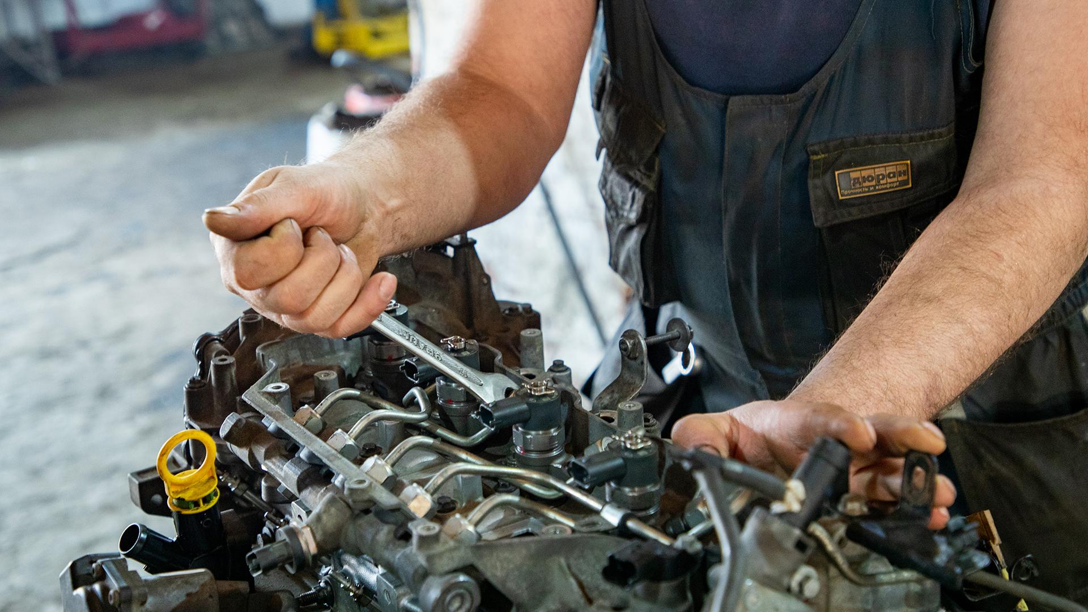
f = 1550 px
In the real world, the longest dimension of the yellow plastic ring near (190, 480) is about 2 inches.
